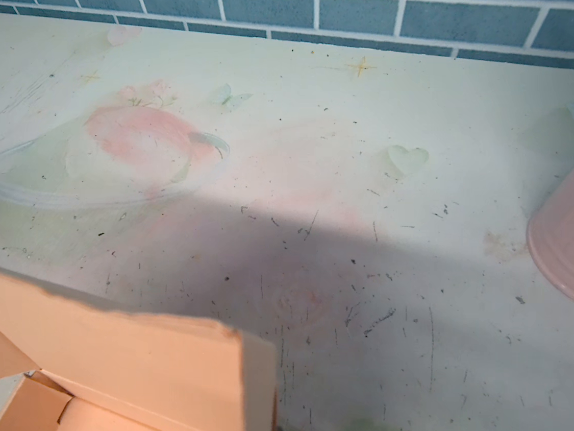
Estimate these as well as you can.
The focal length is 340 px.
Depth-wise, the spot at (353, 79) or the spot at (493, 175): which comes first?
the spot at (493, 175)
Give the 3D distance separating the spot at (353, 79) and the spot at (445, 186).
6.3 inches
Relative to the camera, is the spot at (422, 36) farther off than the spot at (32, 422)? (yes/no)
yes
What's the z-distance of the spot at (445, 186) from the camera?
11.8 inches
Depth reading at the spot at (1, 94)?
17.2 inches
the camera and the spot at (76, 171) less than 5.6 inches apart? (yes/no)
no
